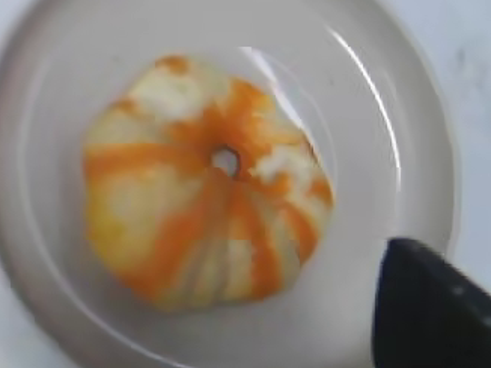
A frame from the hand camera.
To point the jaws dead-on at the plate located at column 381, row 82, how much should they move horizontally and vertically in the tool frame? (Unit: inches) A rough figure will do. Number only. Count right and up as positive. 4, -2
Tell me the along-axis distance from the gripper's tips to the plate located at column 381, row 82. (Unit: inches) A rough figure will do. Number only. 10
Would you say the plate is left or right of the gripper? right
